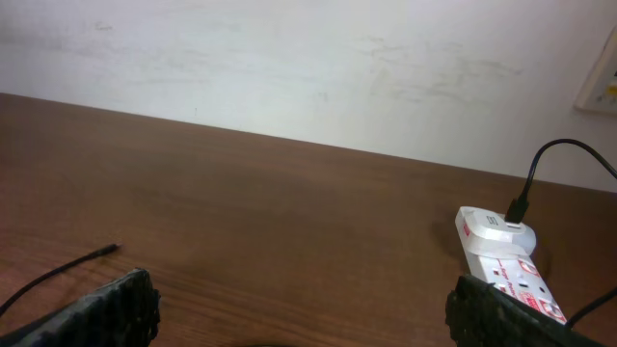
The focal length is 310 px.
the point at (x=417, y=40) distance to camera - 51 centimetres
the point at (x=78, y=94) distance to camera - 69 centimetres
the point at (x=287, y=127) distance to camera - 63 centimetres
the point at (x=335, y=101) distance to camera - 59 centimetres
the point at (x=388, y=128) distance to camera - 59 centimetres
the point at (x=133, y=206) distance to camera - 40 centimetres
